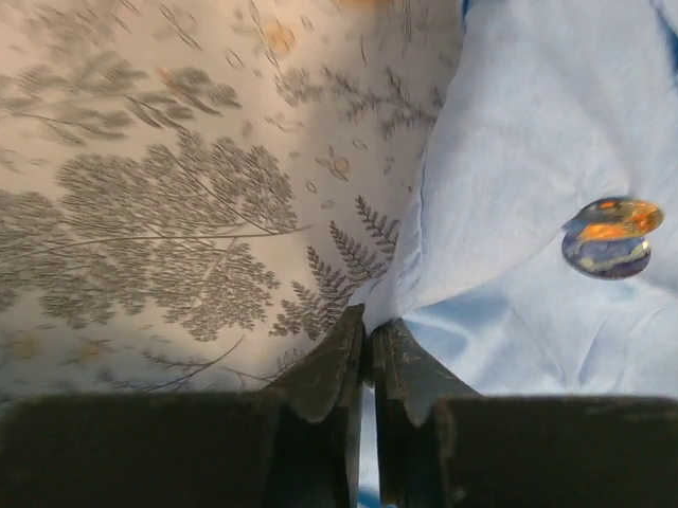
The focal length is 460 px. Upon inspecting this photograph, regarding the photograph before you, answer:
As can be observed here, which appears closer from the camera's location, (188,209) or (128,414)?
(128,414)

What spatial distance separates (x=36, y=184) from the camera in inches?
8.57

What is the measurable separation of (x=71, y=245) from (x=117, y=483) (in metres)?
0.226

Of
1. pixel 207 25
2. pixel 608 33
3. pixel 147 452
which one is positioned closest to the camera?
pixel 147 452

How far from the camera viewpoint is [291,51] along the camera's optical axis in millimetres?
219

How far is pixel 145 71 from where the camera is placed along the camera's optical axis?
0.212 meters

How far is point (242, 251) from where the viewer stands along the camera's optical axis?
24.0cm

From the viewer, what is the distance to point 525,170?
230 millimetres

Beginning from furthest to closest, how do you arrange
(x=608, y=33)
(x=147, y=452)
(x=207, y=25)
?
(x=608, y=33)
(x=207, y=25)
(x=147, y=452)

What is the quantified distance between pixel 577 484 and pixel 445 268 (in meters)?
0.193

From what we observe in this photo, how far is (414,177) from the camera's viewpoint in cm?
24.4

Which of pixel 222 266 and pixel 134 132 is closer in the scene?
pixel 134 132

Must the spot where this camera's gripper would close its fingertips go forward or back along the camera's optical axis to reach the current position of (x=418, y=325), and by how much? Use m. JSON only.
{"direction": "forward", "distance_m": 0.091}

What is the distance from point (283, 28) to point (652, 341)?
0.304 metres

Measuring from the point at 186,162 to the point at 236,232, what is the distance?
4.1 cm

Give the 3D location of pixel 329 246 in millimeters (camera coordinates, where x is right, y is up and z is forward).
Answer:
(-4, 4, 247)

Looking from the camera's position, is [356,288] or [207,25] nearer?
[207,25]

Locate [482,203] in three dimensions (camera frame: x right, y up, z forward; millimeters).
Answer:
(72, 25, 222)

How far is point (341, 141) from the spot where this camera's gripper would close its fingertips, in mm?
116

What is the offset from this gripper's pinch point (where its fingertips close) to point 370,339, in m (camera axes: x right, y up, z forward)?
(-0.003, -0.003, -0.027)

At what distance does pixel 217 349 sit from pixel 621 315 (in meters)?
0.255

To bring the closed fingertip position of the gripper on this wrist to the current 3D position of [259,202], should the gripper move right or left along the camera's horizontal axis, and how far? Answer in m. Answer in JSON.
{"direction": "left", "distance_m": 0.051}

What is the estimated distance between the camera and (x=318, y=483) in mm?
61

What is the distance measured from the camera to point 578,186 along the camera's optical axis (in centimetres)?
24.7

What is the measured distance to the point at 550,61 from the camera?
0.739ft

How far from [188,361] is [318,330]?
0.233 feet

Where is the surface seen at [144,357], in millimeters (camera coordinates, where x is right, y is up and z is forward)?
(-101, -54, 246)
